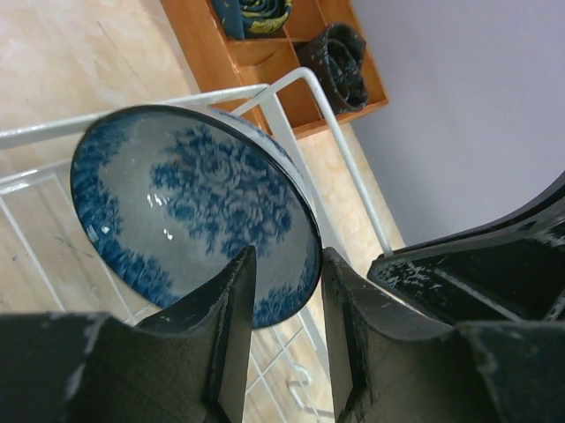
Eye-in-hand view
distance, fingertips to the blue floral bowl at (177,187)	6 centimetres
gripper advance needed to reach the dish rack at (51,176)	7 centimetres
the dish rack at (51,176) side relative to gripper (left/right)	left
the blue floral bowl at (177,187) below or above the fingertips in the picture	above
